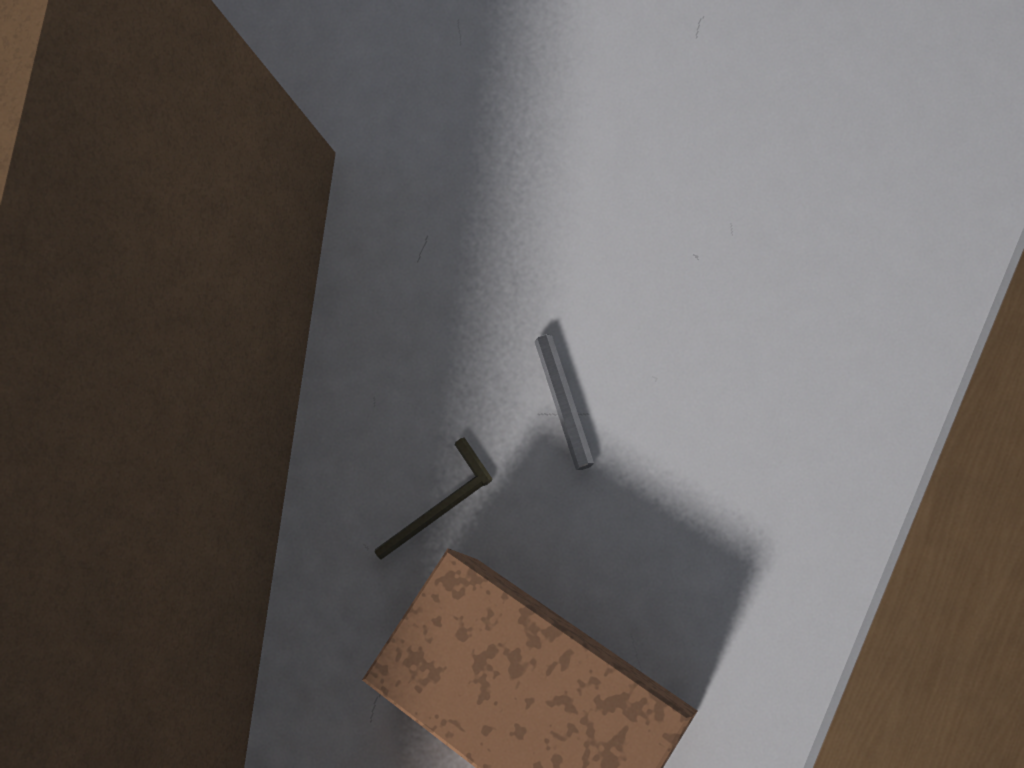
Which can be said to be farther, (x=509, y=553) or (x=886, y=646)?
(x=886, y=646)

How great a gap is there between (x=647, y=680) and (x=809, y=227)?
4.78 inches

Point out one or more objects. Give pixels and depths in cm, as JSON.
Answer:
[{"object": "box", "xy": [520, 680], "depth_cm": 22.0}, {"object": "hex key", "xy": [444, 504], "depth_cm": 26.0}]

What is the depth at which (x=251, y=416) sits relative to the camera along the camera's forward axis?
0.255 m

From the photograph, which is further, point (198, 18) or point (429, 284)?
point (429, 284)

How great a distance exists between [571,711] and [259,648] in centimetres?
9.2

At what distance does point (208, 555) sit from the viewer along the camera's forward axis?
0.777 ft

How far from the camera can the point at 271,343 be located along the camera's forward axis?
0.865ft

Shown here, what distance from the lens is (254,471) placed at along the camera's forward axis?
257 mm

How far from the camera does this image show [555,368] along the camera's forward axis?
0.262 metres

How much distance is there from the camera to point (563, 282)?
10.72 inches

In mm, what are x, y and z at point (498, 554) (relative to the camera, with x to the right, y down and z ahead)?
(-3, 43, 257)

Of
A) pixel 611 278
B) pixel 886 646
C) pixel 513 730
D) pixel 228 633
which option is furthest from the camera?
pixel 886 646

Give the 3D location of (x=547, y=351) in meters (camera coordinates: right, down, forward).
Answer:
(0.009, -0.008, 0.264)

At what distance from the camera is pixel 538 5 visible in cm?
29.7

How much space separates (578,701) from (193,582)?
9.1cm

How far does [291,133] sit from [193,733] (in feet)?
0.502

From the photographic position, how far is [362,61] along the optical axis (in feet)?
1.002
